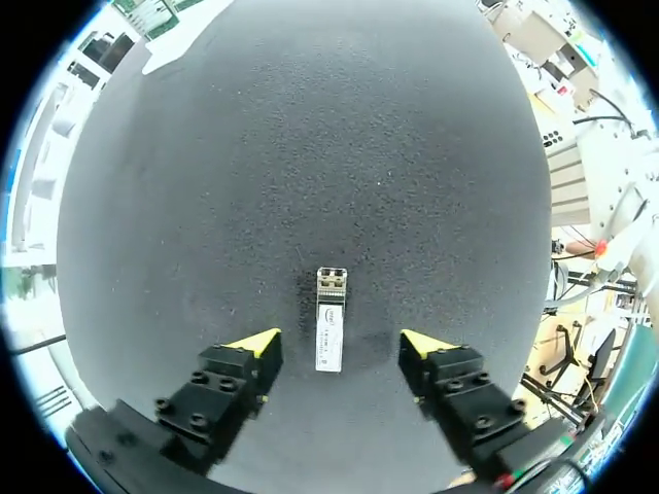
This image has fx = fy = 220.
Measure the straight-line distance from pixel 482,334 to the optical module at 330,331. A rough figure will do.
10 cm.

From the camera, how far is pixel 482,334? A rough figure will do.
11 cm.

Please determine how far apart pixel 356,296 and pixel 485,270 are. A rough figure will do.
8 cm.

which is nearer, pixel 356,296 or pixel 211,393
Pixel 211,393.

